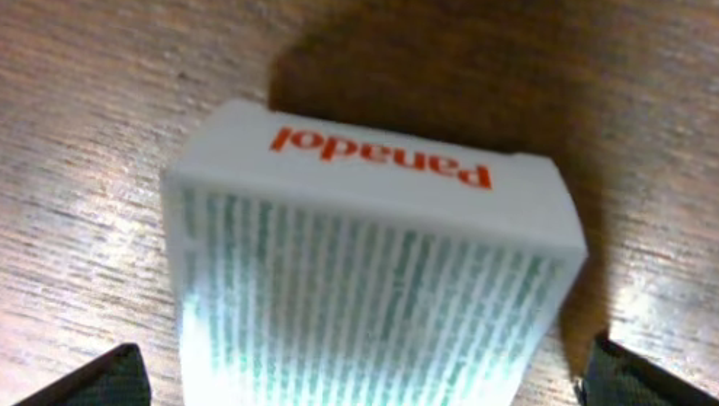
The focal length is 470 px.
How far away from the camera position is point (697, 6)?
2.40 inches

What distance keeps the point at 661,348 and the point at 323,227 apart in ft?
0.242

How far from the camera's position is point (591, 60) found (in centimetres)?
6.6

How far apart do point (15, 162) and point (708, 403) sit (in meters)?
0.125

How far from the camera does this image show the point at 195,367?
0.077 meters

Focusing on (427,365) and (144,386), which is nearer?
(427,365)

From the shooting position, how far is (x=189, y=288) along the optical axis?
68mm

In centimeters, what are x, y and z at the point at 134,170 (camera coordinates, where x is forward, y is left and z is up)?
(8.9, 4.2, 0.6)

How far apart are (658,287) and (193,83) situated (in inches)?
3.47

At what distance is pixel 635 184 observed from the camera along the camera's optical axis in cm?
7.4

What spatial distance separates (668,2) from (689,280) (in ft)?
0.157

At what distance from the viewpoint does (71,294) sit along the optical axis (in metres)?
0.109

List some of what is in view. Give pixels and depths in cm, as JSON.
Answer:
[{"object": "carton", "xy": [369, 287], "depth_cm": 6.4}]

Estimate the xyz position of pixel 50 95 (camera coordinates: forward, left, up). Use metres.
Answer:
(0.084, 0.054, 0.019)

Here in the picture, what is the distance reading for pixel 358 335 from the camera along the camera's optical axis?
0.227ft

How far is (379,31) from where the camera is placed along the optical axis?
6.9 centimetres
